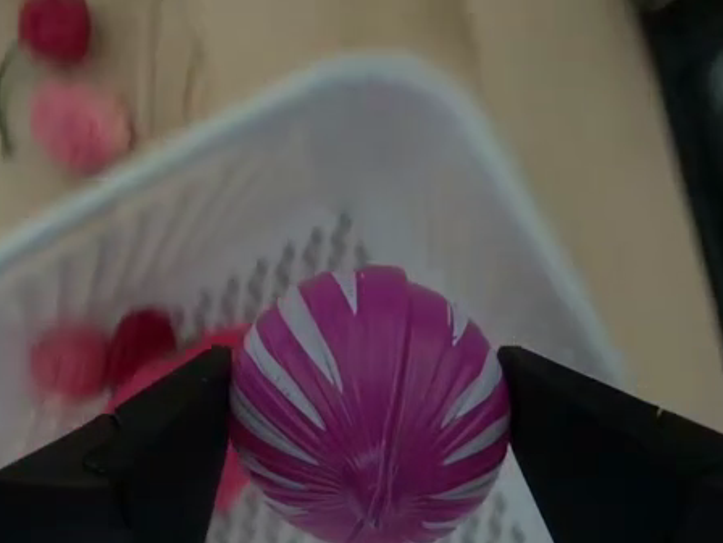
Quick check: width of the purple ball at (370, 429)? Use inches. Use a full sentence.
From the image, the width of the purple ball at (370, 429) is estimated at 2.0 inches.
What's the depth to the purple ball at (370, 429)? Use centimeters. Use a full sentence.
The z-distance from the camera to the purple ball at (370, 429) is 8.5 centimeters.
